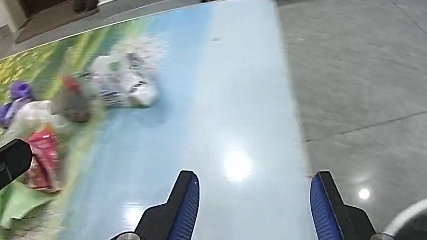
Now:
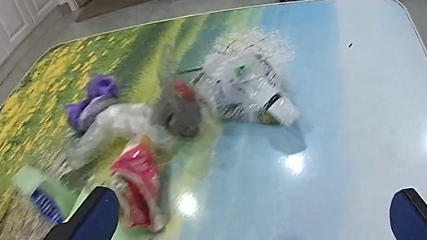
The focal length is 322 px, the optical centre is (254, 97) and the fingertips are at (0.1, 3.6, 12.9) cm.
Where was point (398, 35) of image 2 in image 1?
[262, 27]
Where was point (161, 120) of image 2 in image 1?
[61, 110]
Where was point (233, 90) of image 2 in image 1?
[111, 82]
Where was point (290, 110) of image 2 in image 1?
[150, 94]
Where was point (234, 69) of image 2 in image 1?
[109, 65]
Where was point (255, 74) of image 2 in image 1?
[124, 67]
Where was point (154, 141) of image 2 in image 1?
[56, 127]
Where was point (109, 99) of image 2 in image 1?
[26, 100]
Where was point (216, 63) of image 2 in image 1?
[99, 63]
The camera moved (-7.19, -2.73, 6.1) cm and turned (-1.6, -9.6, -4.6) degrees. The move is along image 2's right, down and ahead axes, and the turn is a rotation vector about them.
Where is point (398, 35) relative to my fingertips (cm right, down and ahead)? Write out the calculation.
Same point in image 1: (262, 27)
Lens distortion: too large to triangulate
Estimated depth ≈ 30.5 cm
Right of the camera ≈ 15.0 cm
Down from the camera ≈ -6.5 cm
Offset = (right, down, depth) - fingertips = (15.0, -6.5, 30.5) - (0.1, 3.6, 12.9) = (14.9, -10.1, 17.6) cm
Would closing now pinch that exact spot? no
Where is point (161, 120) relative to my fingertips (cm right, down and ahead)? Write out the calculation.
Same point in image 1: (61, 110)
Lens distortion: too large to triangulate
Estimated depth ≈ 25.6 cm
Right of the camera ≈ -7.6 cm
Down from the camera ≈ 1.8 cm
Offset = (right, down, depth) - fingertips = (-7.6, 1.8, 25.6) - (0.1, 3.6, 12.9) = (-7.7, -1.8, 12.7) cm
Would closing now pinch that exact spot? no
